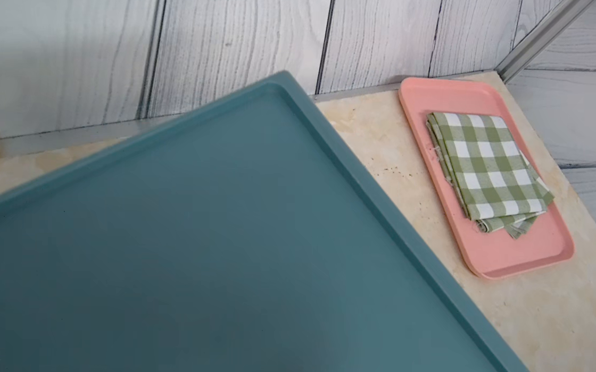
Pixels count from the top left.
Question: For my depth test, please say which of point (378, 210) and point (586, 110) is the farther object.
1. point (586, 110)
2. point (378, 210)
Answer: 1.

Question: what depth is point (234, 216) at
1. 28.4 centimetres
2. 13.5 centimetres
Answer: 2.

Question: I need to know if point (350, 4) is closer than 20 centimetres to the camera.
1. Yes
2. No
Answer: 2.

